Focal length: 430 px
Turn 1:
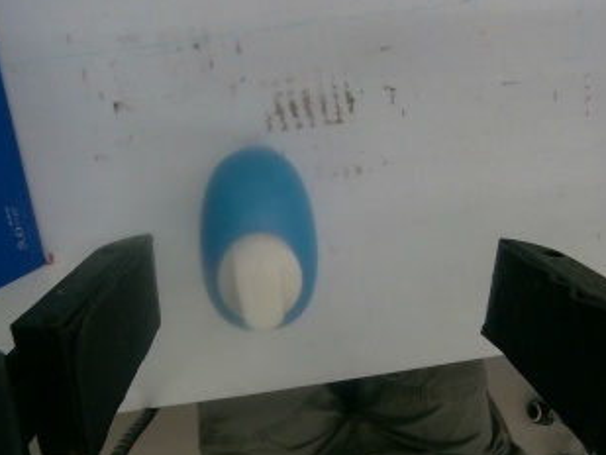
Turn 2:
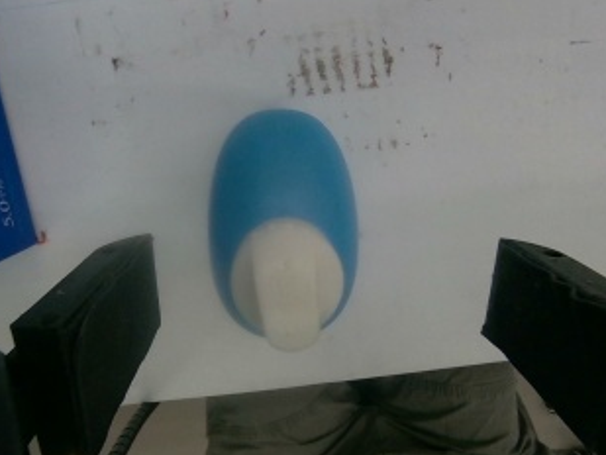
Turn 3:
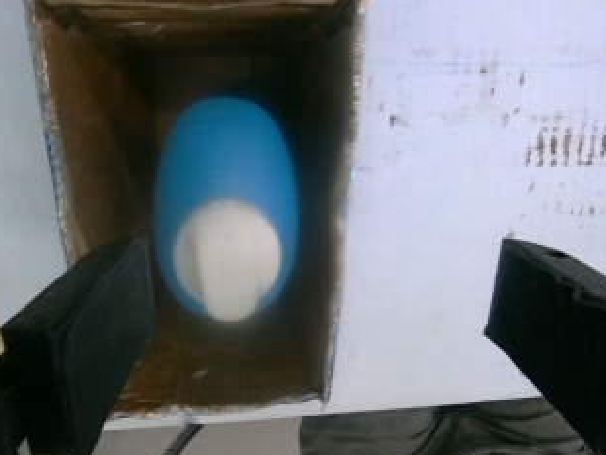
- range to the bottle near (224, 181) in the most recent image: 13.9 cm.
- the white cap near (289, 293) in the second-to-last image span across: 3.1 cm.
